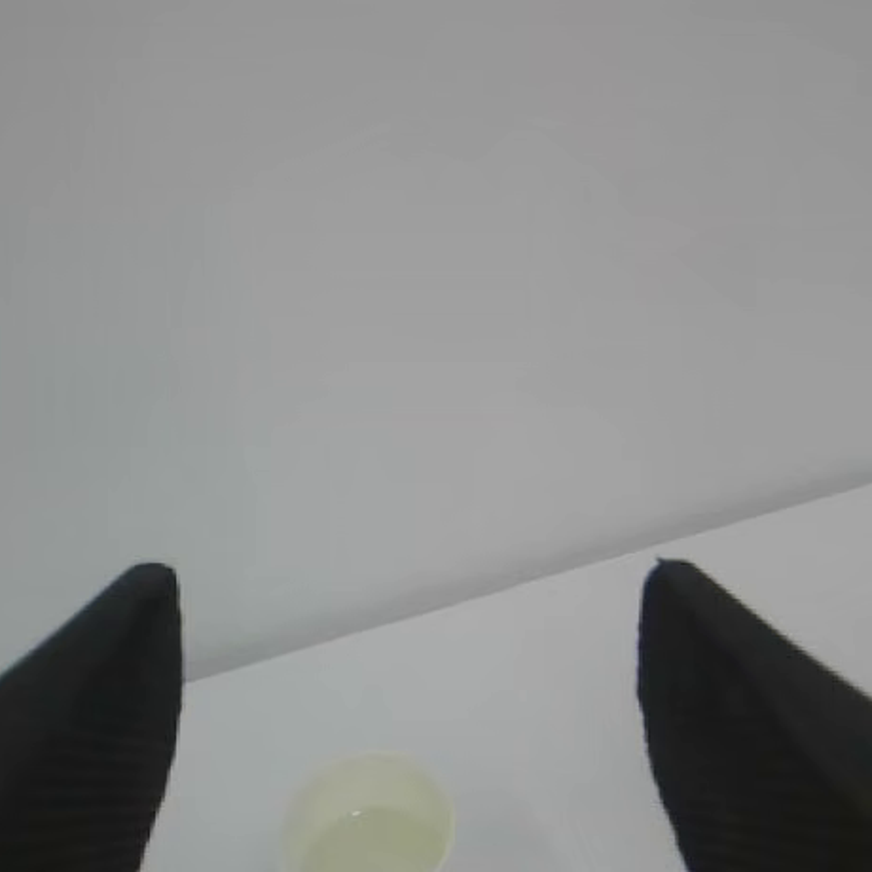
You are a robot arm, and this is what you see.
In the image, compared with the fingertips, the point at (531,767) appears lower.
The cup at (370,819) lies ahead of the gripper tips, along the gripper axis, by 20 centimeters.
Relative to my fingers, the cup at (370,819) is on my left.
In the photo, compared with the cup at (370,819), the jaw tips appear higher.
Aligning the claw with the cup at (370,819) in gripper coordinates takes 1 centimeter to the left and 23 centimeters down.
